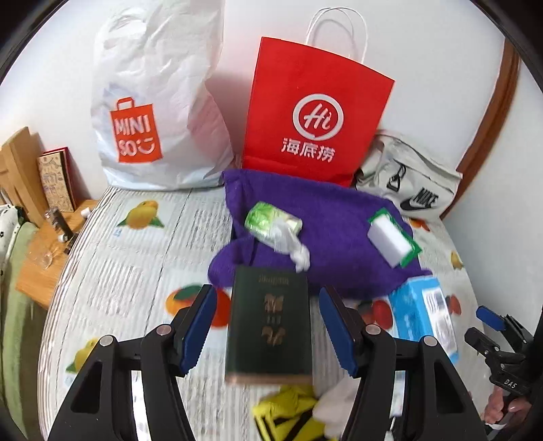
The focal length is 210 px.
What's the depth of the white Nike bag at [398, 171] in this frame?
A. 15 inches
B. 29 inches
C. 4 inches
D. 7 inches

A

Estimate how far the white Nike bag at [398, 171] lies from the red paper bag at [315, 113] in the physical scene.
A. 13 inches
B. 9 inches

B

